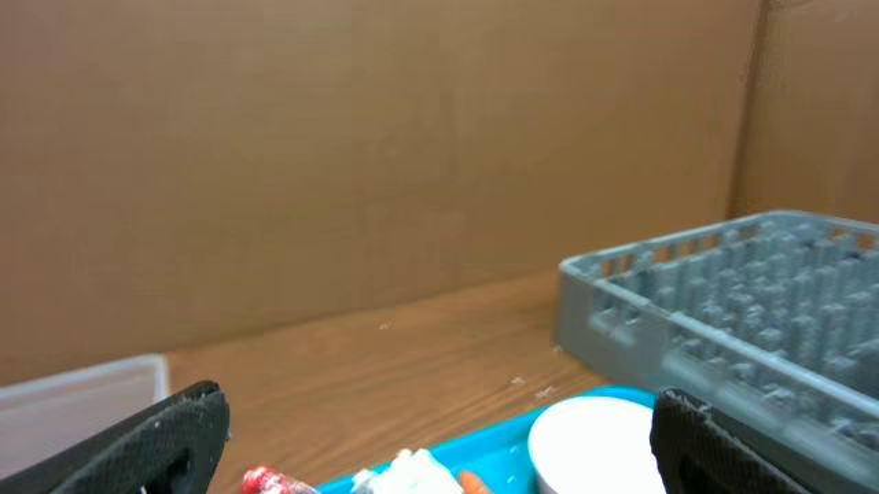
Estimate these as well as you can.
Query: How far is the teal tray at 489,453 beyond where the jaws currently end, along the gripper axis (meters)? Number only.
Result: 0.201
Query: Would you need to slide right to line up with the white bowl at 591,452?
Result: Yes
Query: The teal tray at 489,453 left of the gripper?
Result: No
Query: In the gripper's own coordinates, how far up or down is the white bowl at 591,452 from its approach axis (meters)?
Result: down 0.213
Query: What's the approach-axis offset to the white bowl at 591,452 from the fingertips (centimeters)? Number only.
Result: 16.2
